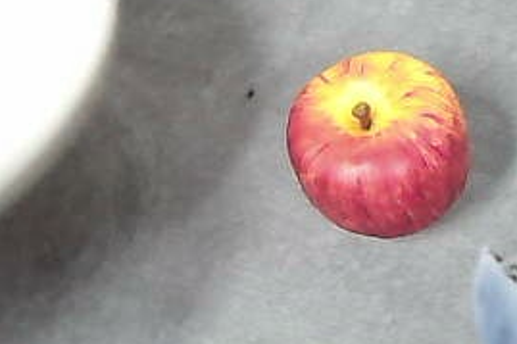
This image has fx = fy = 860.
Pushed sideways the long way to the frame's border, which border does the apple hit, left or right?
left
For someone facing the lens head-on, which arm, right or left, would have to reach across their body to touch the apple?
right
